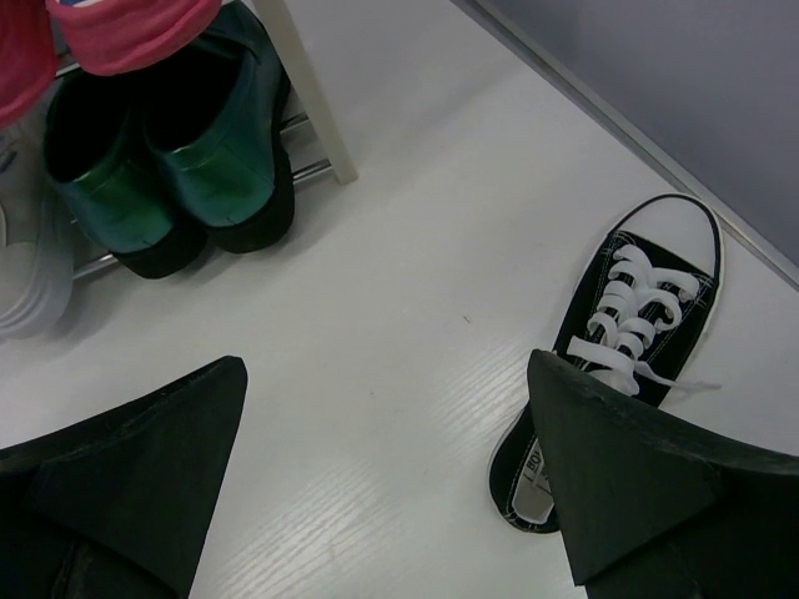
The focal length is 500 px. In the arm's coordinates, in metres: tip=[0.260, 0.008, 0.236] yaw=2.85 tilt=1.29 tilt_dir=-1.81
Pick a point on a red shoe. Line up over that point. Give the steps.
Red shoe: at (115, 36)
Where the gripper would land: (455, 452)
Error right in the picture ≈ -0.123 m
Error up in the picture ≈ 0.157 m
Picture right, in the arm's axes = (cos(yaw), sin(yaw)) = (cos(2.85), sin(2.85)) = (-0.958, 0.287)
Picture up, in the arm's axes = (-sin(yaw), cos(yaw)) = (-0.287, -0.958)
Move = error right · picture right + error up · picture up = -0.123 · (-0.958, 0.287) + 0.157 · (-0.287, -0.958) = (0.073, -0.186) m
Target = tip + move = (0.260, 0.008) + (0.073, -0.186) = (0.333, -0.178) m
Length of the move = √(0.073² + (-0.186)²) = 0.200 m
Lined up before the move (within 0.02 m)? 0.200 ≥ 0.02, so no
